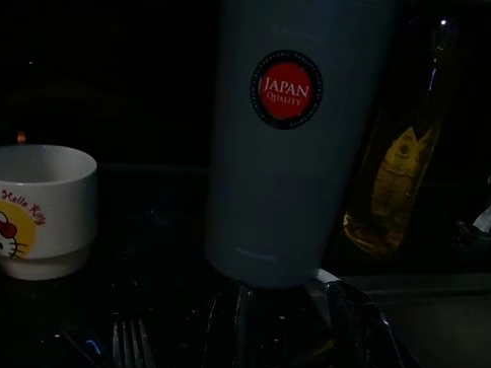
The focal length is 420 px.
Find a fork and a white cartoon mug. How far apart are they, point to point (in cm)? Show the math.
Fork: pixel (133, 349), depth ≈ 24.9 cm
White cartoon mug: pixel (31, 209), depth ≈ 26.3 cm
Gap across the image ≈ 10.9 cm
Depth gap = 26.3 − 24.9 = 1.4 cm
Total distance = √(gap across the image² + depth gap²) = √(10.9² + 1.4²) = 11.0 cm
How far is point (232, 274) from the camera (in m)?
0.34
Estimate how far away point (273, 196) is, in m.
0.29
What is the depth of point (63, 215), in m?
0.27
